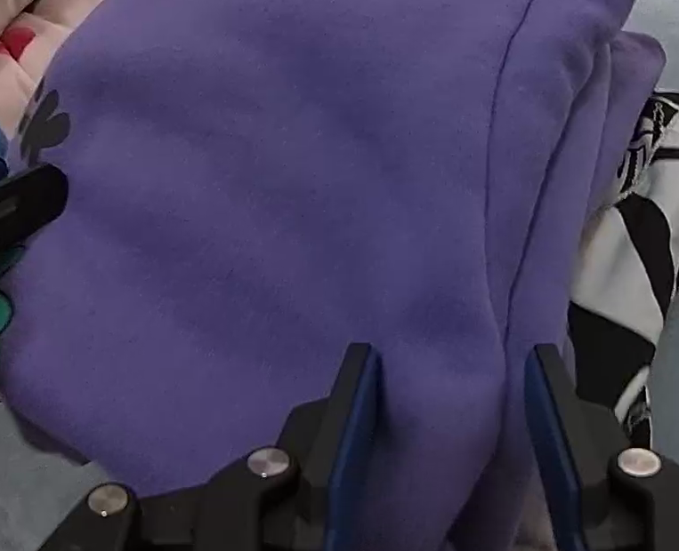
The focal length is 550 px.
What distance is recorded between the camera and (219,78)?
0.139 m

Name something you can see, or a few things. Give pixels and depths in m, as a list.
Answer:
- black-and-white patterned garment (657,228): 0.172 m

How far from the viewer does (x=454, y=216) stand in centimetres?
11.7

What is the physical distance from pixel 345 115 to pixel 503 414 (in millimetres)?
80

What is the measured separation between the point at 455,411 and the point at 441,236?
38 millimetres

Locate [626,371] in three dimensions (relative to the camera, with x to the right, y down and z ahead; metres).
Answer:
(0.091, 0.033, 0.158)

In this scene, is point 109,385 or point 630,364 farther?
point 630,364

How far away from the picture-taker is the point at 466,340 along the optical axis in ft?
0.351

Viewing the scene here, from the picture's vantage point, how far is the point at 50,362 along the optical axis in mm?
117

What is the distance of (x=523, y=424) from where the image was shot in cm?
10.7

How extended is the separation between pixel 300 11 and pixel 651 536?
0.147m

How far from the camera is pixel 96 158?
14.2 centimetres

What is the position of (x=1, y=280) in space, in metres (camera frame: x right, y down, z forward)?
(-0.095, 0.004, 0.131)

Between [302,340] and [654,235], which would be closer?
[302,340]

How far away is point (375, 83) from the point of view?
133 millimetres

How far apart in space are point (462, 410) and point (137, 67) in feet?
0.416

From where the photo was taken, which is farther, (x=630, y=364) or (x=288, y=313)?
(x=630, y=364)

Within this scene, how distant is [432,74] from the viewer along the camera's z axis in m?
0.131
